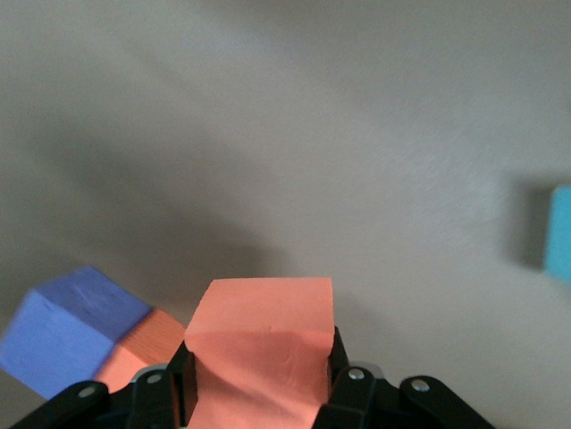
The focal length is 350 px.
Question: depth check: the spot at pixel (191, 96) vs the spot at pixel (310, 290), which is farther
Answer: the spot at pixel (191, 96)

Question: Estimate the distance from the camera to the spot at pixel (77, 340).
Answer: approx. 22.2 cm

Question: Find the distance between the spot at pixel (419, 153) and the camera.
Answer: approx. 24.0 cm

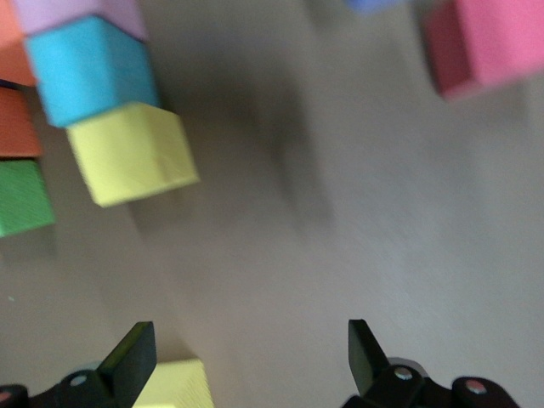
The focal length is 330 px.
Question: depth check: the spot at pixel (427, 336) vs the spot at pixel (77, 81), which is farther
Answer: the spot at pixel (427, 336)

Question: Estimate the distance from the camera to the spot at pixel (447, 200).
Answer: approx. 26.1 cm

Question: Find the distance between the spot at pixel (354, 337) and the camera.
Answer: approx. 13.6 cm

